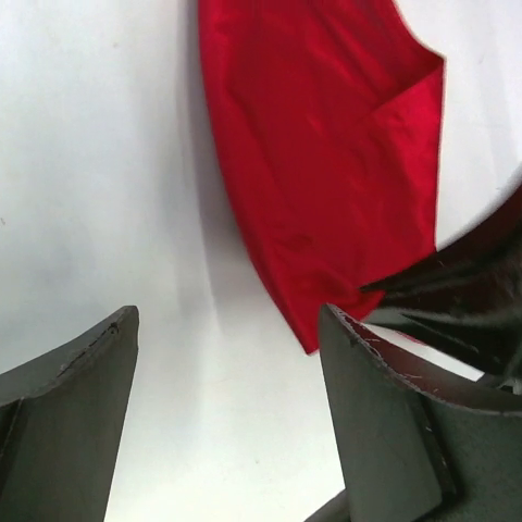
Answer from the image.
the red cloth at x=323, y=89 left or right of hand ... right
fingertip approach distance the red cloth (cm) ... 16.4
